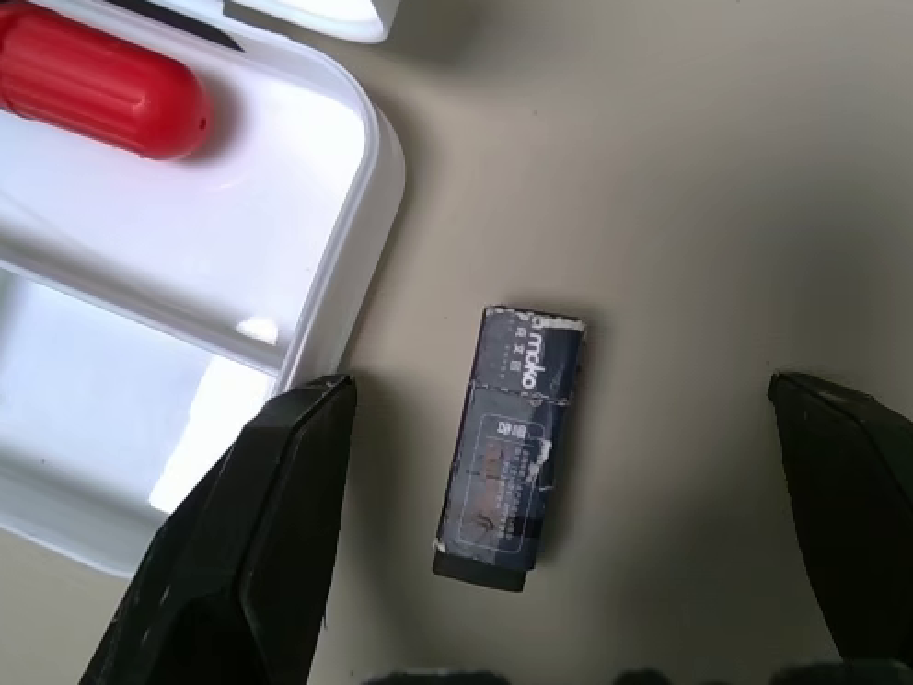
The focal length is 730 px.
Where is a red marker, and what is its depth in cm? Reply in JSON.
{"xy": [39, 65], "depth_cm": 10.9}
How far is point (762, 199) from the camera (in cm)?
12.2
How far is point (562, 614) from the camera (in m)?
0.12
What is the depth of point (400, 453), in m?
0.13
